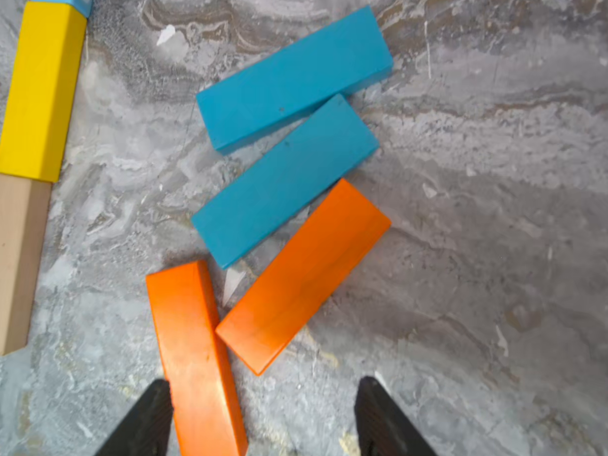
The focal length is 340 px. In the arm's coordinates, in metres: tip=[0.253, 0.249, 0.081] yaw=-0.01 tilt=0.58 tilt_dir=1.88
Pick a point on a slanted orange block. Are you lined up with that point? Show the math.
Slanted orange block: pixel (303, 274)
Going straight down, the gripper lands at: (293, 339)
Error right in the image ≈ 0.005 m
Error up in the image ≈ 0.027 m
Image right, in the arm's axes = (cos(yaw), sin(yaw)) = (cos(-0.01), sin(-0.01)) = (1.000, -0.010)
Image up, in the arm's axes = (-sin(yaw), cos(yaw)) = (0.010, 1.000)
Move = error right × image right + error up × image up = 0.005 × (1.000, -0.010) + 0.027 × (0.010, 1.000) = (0.005, 0.027) m
Goal = tip + move = (0.253, 0.249) + (0.005, 0.027) = (0.258, 0.276) m
Length of the move = √(0.005² + 0.027²) = 0.027 m
Lined up (within 0.02 m)? 0.027 ≥ 0.02, so no
